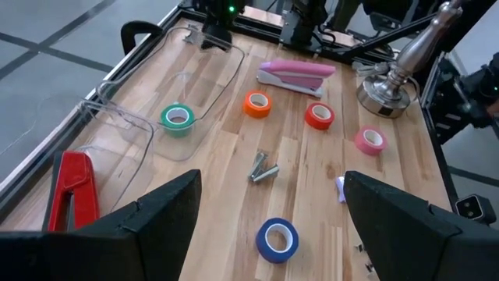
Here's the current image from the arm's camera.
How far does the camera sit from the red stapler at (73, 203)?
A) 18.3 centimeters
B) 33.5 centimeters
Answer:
B
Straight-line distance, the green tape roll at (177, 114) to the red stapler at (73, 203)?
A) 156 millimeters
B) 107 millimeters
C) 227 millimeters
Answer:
C
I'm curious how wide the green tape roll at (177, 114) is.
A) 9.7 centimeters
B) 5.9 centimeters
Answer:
B
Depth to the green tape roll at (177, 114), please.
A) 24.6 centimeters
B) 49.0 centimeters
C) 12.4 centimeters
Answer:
B
